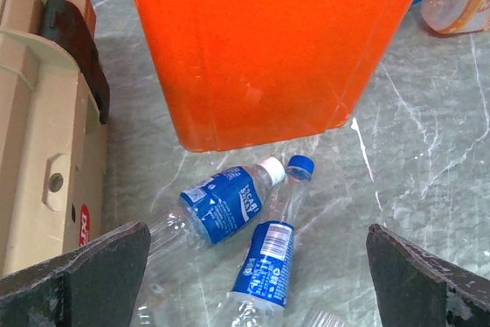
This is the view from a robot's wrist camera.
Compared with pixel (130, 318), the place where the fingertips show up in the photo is higher.
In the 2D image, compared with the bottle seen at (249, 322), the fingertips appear higher.
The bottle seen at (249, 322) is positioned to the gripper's left.
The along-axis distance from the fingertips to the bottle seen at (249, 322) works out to 3.7 centimeters.
